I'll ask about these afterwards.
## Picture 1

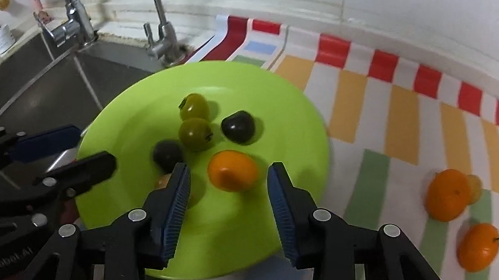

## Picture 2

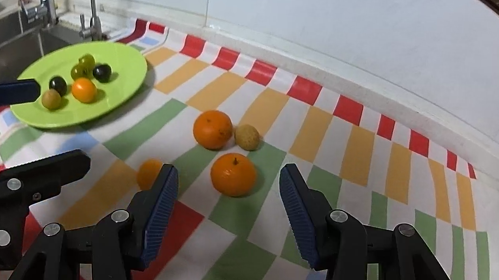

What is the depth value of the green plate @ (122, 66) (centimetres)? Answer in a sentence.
In this image, the depth of the green plate @ (122, 66) is roughly 34.6 cm.

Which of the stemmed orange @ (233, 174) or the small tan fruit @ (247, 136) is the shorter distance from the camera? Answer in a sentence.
Between the stemmed orange @ (233, 174) and the small tan fruit @ (247, 136), the lens is nearest to the stemmed orange.

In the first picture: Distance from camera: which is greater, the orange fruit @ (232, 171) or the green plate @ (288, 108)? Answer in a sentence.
Comparing the orange fruit @ (232, 171) with the green plate @ (288, 108), the object at greater depth is the green plate.

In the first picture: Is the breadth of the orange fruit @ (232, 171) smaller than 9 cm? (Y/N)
Y

